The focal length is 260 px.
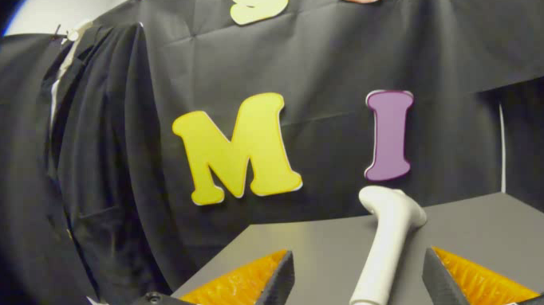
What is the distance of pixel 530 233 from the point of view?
180 millimetres

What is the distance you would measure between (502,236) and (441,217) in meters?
0.128

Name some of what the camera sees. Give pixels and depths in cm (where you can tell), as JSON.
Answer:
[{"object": "white garment steamer handle", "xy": [380, 256], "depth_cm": 20.5}, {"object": "pale hanger", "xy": [74, 33]}, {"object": "dark garment", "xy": [96, 141]}]

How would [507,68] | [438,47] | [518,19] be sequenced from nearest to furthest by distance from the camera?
[518,19], [507,68], [438,47]

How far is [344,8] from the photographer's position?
645mm

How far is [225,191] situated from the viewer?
0.769m

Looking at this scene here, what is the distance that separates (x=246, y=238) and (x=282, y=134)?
36.9 centimetres

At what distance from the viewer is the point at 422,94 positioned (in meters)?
0.640

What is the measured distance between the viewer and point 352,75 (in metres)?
0.681

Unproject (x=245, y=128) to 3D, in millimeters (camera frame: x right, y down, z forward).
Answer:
(-78, -76, 728)

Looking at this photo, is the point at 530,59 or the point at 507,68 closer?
the point at 530,59

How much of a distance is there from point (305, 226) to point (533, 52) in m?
0.606

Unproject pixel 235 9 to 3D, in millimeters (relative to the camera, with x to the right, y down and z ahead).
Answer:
(-167, -522, 719)

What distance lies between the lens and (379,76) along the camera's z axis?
664 millimetres

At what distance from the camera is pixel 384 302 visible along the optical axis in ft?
0.508

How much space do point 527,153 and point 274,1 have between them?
35.74 inches

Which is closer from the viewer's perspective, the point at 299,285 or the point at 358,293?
the point at 358,293

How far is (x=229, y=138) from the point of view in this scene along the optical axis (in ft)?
2.416
